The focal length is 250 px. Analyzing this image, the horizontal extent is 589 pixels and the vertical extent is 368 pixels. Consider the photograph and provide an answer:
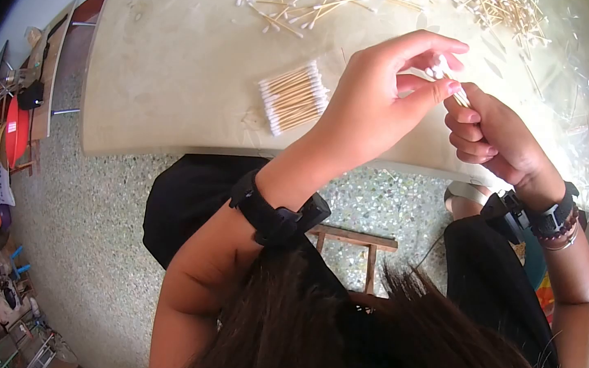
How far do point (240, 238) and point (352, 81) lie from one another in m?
0.136

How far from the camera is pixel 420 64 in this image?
162 mm

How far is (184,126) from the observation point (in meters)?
0.322

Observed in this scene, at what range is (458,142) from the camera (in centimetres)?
18.9

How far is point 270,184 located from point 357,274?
2.261ft

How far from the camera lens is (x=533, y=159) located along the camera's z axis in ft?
0.439

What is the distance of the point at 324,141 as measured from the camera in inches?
6.29

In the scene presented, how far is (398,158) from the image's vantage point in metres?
0.294

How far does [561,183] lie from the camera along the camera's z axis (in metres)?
0.128

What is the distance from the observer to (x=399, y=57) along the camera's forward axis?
13.1 cm

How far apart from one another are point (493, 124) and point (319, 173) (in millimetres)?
147

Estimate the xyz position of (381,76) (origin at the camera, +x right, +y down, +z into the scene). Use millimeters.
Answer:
(50, -66, 136)

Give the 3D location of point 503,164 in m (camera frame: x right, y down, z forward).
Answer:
(0.184, -0.024, 0.167)

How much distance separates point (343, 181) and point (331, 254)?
9.23 inches

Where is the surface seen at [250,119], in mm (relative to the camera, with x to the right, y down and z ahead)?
(-57, -81, 306)

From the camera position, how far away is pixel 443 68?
149 mm

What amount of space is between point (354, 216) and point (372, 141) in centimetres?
60.2
